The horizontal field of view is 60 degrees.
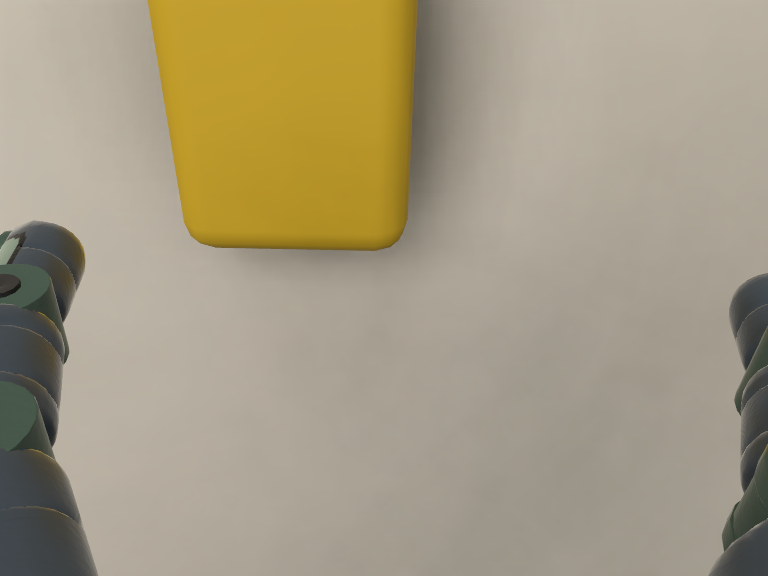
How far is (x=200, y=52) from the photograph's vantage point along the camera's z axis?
0.442 ft

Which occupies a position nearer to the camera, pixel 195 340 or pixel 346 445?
pixel 195 340

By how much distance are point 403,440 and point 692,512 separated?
0.413 feet

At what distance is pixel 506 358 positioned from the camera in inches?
8.98

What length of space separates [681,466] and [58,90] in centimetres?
24.8

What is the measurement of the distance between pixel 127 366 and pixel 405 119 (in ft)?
0.46

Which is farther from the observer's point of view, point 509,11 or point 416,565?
point 416,565

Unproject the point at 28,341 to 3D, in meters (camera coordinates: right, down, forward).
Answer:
(-0.037, 0.006, 0.069)

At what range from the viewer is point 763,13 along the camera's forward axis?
16.6 cm

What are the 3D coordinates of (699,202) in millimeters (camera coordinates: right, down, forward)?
(92, -25, 195)

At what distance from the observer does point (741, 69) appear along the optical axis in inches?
6.83

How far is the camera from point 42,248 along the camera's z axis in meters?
0.08

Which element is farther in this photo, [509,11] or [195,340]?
[195,340]

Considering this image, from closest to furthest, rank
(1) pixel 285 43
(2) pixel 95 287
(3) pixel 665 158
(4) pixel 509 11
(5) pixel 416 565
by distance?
(1) pixel 285 43
(4) pixel 509 11
(3) pixel 665 158
(2) pixel 95 287
(5) pixel 416 565

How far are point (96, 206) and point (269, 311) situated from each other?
0.06 metres

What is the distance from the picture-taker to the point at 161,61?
0.454 ft

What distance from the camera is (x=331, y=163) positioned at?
0.485 feet

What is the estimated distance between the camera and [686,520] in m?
0.28

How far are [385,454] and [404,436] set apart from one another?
1.2cm

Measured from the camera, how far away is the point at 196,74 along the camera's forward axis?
5.40 inches

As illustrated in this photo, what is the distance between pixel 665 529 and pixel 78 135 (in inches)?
10.44

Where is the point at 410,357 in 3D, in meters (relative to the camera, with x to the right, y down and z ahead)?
(0.009, 0.024, 0.228)

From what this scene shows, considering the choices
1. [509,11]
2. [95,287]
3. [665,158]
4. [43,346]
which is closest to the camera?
[43,346]
